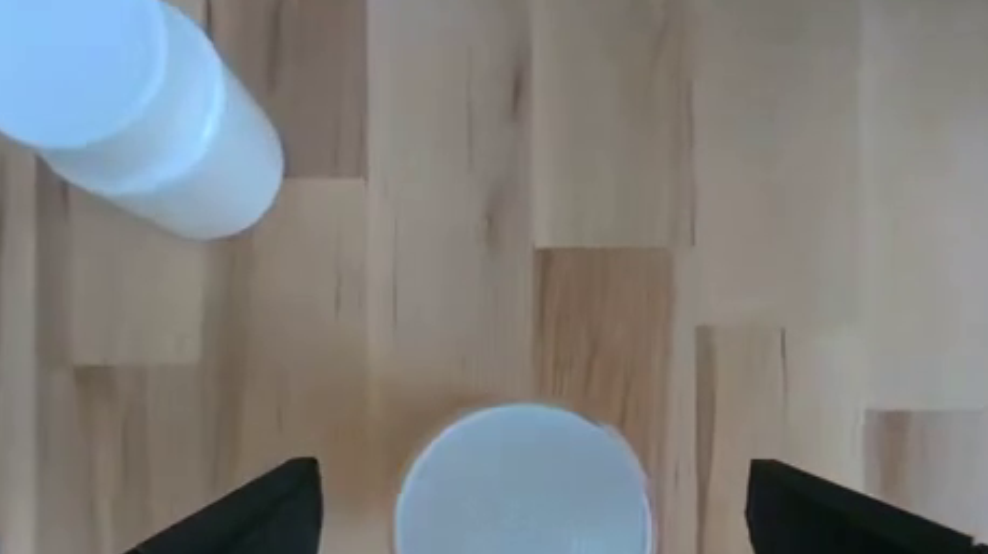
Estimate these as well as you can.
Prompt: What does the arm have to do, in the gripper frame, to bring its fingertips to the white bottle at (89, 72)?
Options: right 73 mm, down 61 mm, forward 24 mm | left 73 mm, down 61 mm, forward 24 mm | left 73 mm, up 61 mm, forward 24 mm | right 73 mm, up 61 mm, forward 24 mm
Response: left 73 mm, up 61 mm, forward 24 mm

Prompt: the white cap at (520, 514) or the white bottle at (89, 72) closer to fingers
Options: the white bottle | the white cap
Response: the white cap

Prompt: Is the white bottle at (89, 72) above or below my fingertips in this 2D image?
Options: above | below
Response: above

